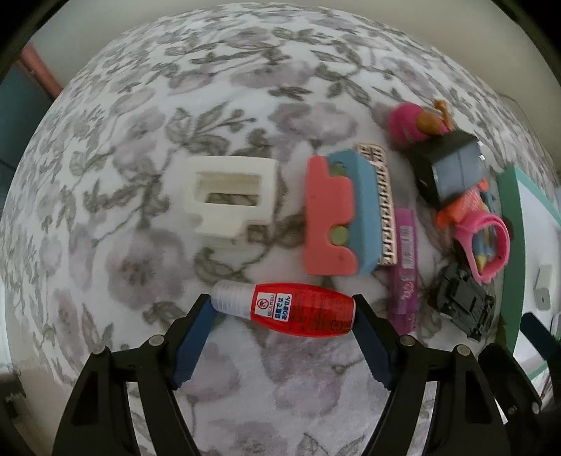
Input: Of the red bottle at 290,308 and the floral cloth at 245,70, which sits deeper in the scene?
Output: the floral cloth
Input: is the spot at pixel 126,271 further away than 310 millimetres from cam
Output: no
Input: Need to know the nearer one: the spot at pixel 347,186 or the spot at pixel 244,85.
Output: The spot at pixel 347,186 is nearer.
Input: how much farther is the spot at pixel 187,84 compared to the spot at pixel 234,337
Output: 41 millimetres more distance.
